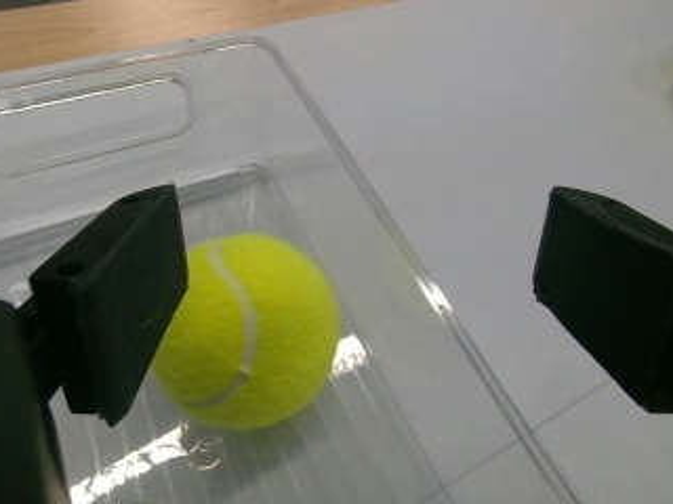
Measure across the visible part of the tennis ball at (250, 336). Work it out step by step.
True size ≈ 6.2 cm
Edges: (221, 425), (281, 242)
Apparent size = √((281 − 221)² + (425 − 242)²) = 193 px
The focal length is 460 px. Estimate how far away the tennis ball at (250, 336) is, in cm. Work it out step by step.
Depth = focal length × true size / apparent size = 460 × 6.2 / 193 = 14.8 cm
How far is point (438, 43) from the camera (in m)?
0.336
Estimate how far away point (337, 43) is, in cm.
32.0
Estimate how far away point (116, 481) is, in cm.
16.1
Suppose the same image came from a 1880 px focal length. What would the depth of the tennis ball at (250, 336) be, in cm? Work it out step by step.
Depth = focal length × true size / apparent size = 1880 × 6.2 / 193 = 60.4 cm
